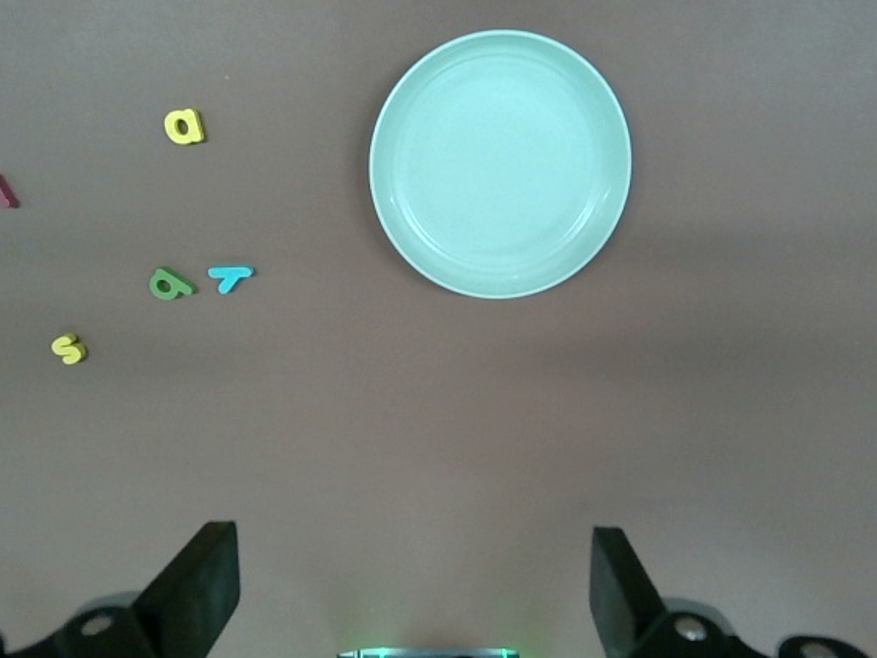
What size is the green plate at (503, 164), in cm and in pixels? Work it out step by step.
Real size ≈ 19.9 cm
Edges: (500, 30), (500, 297)
Apparent size = 297 - 30 = 267 px
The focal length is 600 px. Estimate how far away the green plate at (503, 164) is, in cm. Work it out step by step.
Depth = focal length · real size / apparent size = 600 · 19.9 / 267 = 44.7 cm
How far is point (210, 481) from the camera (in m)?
0.571
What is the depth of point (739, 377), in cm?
54.7
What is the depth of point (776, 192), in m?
0.491
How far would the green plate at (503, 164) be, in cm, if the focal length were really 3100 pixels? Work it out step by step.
Depth = focal length · real size / apparent size = 3100 · 19.9 / 267 = 231.0 cm
